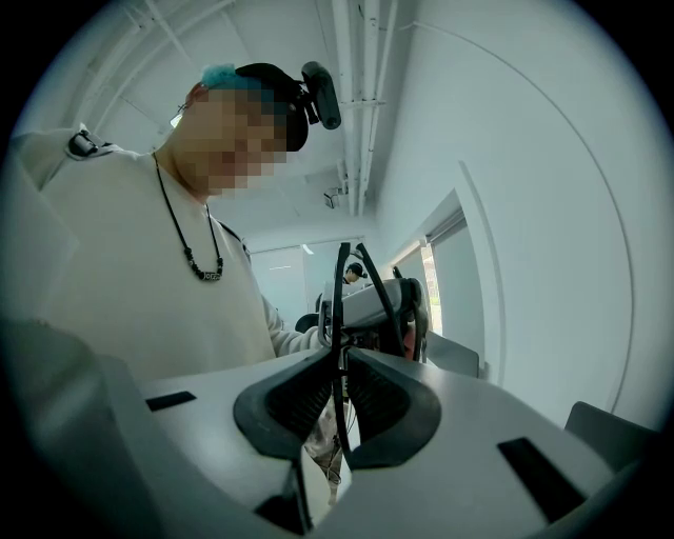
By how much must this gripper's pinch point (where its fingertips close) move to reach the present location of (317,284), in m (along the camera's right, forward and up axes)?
(-0.398, 2.797, -0.236)

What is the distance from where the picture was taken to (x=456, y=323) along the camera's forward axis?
107.3 centimetres

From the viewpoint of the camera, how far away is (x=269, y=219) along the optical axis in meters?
3.122

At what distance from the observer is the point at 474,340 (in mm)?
857

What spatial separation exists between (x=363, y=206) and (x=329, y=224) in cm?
73.5

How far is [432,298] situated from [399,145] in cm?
153.1

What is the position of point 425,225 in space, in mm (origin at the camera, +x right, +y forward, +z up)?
(695, 1168, 349)

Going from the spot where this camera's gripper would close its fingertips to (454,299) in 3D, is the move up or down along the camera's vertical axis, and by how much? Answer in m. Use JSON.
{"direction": "down", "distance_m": 0.191}

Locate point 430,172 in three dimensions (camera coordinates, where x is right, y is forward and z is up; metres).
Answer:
(0.604, 0.882, 0.648)

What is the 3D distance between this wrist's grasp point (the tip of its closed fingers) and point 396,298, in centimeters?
6.0

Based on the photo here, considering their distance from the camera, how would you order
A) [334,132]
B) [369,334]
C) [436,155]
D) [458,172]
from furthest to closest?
[334,132], [436,155], [458,172], [369,334]

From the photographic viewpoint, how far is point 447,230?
1089mm

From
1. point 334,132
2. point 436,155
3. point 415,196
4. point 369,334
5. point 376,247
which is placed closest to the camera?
point 369,334

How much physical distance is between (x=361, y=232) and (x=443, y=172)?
85.03 inches

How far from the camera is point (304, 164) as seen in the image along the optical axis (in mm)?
2404

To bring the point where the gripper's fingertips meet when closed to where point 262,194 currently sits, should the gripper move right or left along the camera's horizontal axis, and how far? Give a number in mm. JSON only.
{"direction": "left", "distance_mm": 1727}

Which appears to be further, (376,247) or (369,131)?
(376,247)

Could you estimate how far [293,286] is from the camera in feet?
9.684

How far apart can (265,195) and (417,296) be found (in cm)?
389.2

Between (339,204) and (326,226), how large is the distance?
0.487m

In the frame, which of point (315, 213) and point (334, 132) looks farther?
point (315, 213)

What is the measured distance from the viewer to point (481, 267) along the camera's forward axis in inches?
21.74

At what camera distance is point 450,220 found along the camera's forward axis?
1.000 metres

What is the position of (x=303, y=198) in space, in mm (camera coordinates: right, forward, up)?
(-731, 3066, 1451)

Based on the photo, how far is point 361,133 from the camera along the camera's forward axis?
1.301 m

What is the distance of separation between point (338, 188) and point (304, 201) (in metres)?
0.802
